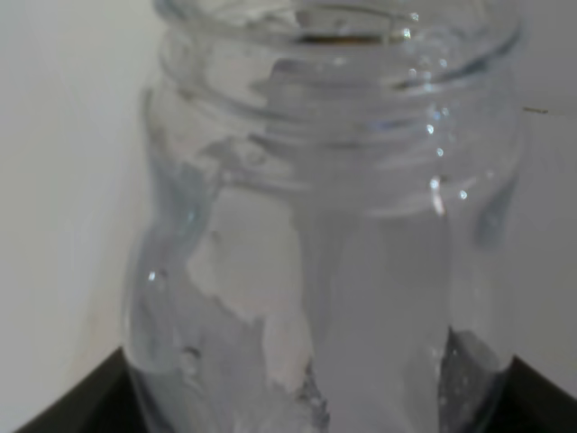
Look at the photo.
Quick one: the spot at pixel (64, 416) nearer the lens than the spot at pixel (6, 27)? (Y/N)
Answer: Y
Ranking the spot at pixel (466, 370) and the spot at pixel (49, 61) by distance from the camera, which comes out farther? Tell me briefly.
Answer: Probably the spot at pixel (49, 61).
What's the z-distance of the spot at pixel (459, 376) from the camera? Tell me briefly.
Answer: 4.2 inches or so.
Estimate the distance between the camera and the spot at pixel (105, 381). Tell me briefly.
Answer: 4.0 inches.
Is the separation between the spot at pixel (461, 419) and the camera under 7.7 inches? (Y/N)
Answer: Y
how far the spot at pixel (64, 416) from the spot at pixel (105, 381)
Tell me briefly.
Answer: Roughly 0.5 inches in a straight line.
